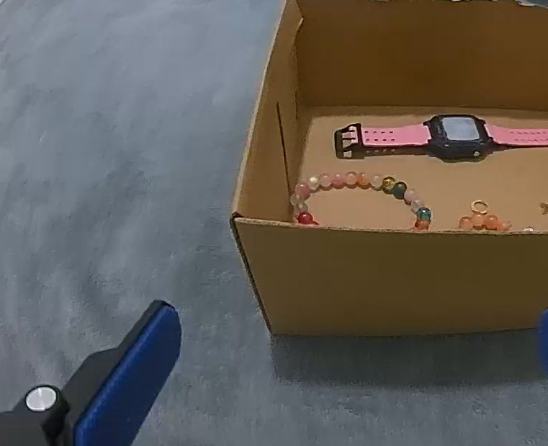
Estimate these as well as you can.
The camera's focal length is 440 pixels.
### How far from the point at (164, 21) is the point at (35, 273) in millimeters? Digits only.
371

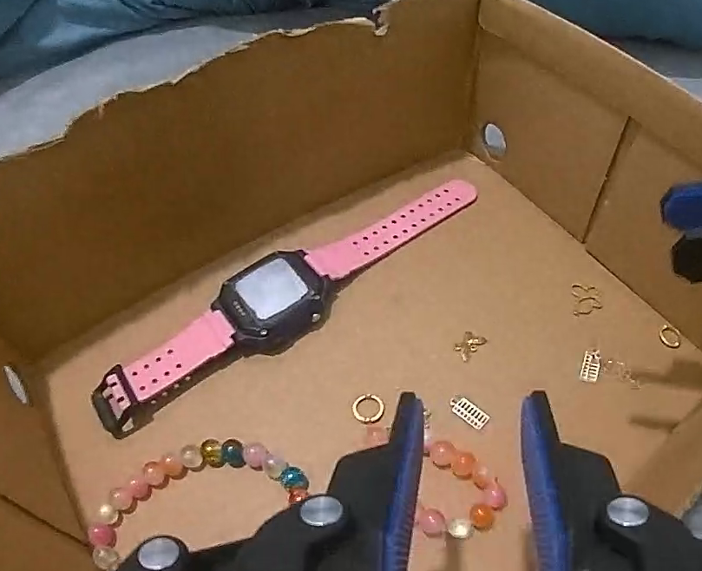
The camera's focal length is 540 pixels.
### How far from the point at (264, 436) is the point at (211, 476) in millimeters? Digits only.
29

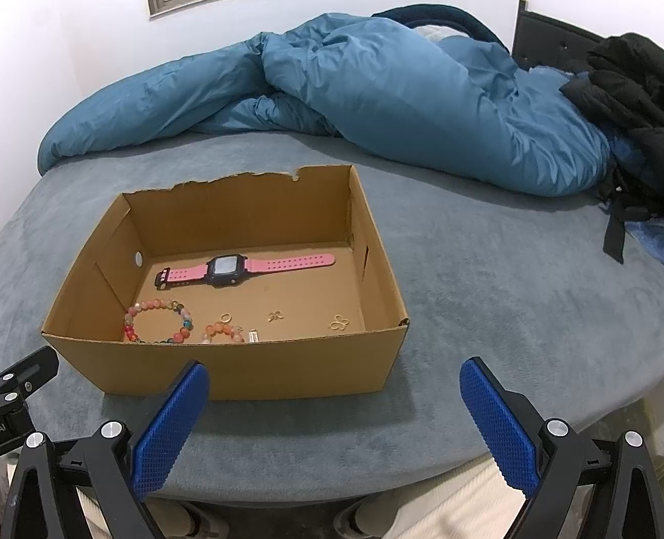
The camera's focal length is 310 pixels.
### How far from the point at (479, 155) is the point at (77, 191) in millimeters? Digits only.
863

